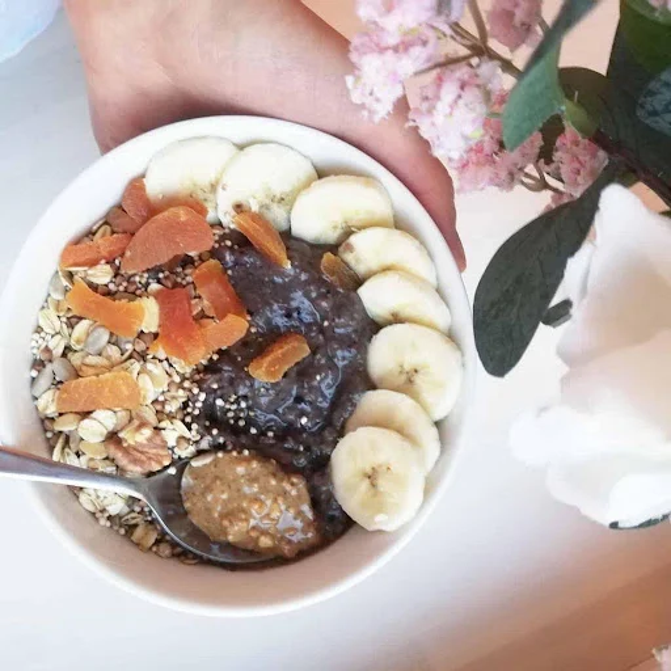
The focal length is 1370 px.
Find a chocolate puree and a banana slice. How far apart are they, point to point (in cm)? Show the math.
Chocolate puree: pixel (304, 388), depth ≈ 47.7 cm
Banana slice: pixel (378, 479), depth ≈ 45.7 cm
Gap across the image ≈ 3.8 cm
Depth gap = 47.7 - 45.7 = 2.0 cm
Straight-line distance = sqrt(gap across the image^2 + depth gap^2) = sqrt(3.8^2 + 2.0^2) = 4.3 cm
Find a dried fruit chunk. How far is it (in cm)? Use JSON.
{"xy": [168, 239], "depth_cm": 48.7}
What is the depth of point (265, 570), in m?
0.47
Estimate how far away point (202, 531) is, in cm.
48.2
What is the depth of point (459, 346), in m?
0.48
